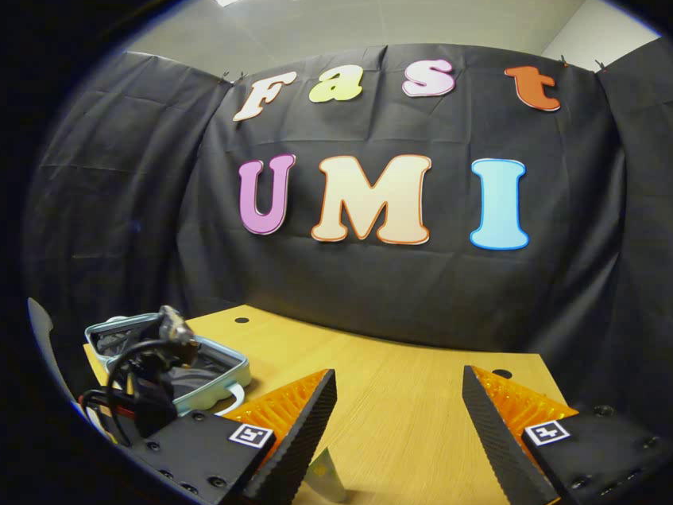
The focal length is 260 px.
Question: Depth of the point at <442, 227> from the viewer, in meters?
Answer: Its depth is about 0.660 m.

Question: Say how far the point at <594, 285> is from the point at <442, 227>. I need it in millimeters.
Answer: Looks like 573 mm.

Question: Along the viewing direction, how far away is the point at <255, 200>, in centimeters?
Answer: Maybe 89.1 cm.

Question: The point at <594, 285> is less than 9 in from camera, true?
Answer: no

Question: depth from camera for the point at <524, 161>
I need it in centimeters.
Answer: Maybe 56.6 cm.

